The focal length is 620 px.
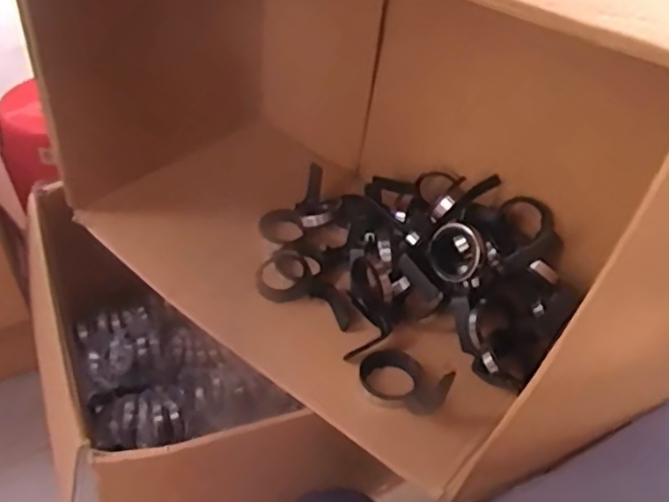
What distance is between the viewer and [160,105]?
112.7 cm

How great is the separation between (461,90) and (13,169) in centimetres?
85.5

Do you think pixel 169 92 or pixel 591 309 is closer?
pixel 591 309

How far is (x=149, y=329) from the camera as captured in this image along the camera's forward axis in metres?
1.021

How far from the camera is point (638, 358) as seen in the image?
1.571 ft

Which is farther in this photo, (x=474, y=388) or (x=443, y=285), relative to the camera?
(x=443, y=285)

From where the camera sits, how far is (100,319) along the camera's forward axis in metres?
1.016

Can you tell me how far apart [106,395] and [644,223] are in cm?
81.4

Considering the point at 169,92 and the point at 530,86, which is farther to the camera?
the point at 169,92

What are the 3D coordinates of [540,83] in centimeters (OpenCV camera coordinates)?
(26.7, -21.7, 79.7)

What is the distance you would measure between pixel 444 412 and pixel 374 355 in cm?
10.5

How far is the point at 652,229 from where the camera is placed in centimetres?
36.4

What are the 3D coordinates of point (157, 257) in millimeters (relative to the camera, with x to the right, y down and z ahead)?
(-247, 9, 856)

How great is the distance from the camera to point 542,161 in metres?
0.807

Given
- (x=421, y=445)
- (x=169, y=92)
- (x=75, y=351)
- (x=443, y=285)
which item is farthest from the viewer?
(x=169, y=92)

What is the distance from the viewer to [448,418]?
2.164 ft

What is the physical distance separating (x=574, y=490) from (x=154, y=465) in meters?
0.402

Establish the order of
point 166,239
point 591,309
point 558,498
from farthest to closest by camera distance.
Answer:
point 166,239 > point 558,498 > point 591,309

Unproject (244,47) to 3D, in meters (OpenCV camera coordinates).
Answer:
(-0.163, -0.367, 1.110)

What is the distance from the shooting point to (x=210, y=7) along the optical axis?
103.3cm

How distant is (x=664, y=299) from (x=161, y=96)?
0.934 meters

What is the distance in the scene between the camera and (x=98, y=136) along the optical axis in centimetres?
111.4

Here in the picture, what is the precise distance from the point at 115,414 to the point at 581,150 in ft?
2.463
